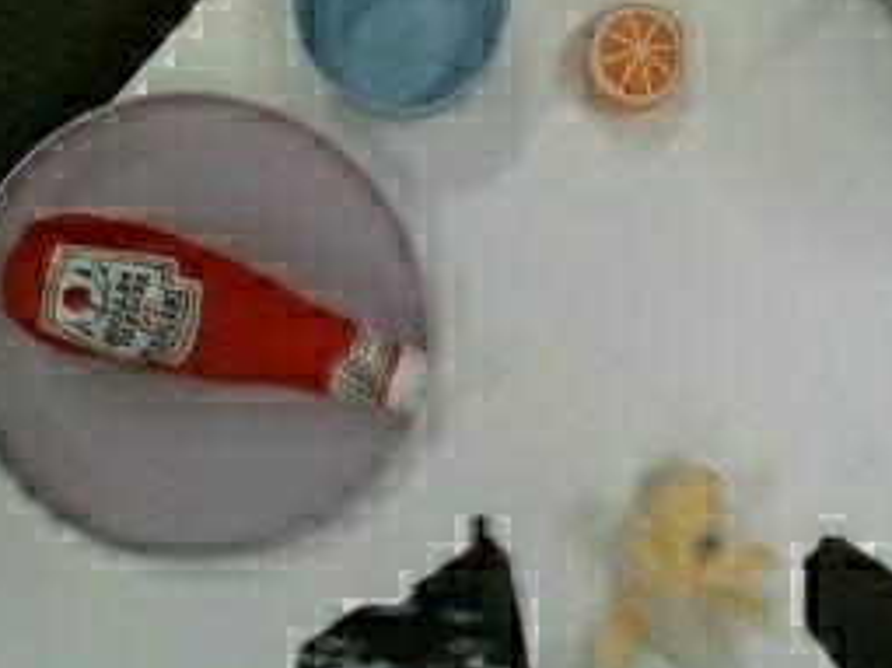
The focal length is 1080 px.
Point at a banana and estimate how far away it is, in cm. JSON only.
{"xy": [676, 568], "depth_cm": 59.1}
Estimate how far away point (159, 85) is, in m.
0.59
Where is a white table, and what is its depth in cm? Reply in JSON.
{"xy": [781, 299], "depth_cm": 59.4}
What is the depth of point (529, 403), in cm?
59.1
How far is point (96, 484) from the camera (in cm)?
57.7
